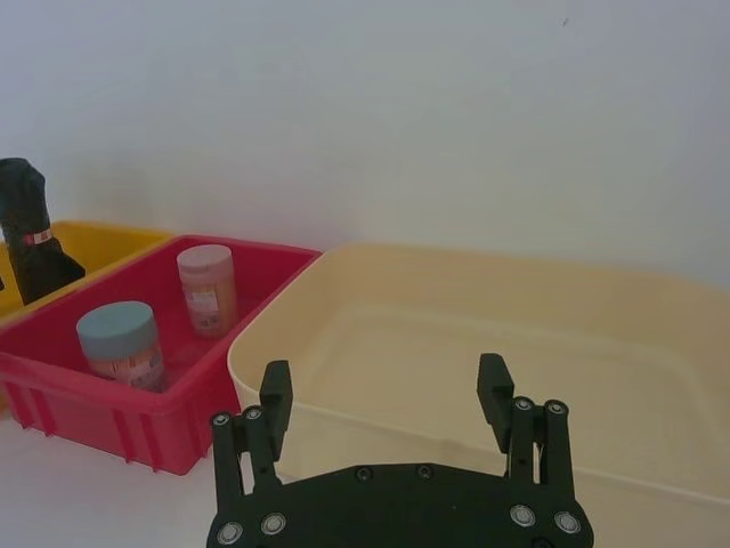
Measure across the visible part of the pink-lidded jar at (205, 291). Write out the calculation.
Real size ≈ 4.5 cm
Opposite edges: (185, 295), (234, 287)
Size in pixels = √((234 − 185)² + (295 − 287)²) = 50 px
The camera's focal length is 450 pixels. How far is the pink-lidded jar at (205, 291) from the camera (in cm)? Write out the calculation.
Distance from the camera = focal length × real size / size in pixels = 450 × 4.5 / 50 = 40.5 cm
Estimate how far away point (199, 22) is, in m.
0.425
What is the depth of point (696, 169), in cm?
36.3
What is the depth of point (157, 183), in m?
0.516
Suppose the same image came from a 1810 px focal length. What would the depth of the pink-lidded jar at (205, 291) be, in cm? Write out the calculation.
Distance from the camera = focal length × real size / size in pixels = 1810 × 4.5 / 50 = 162.9 cm
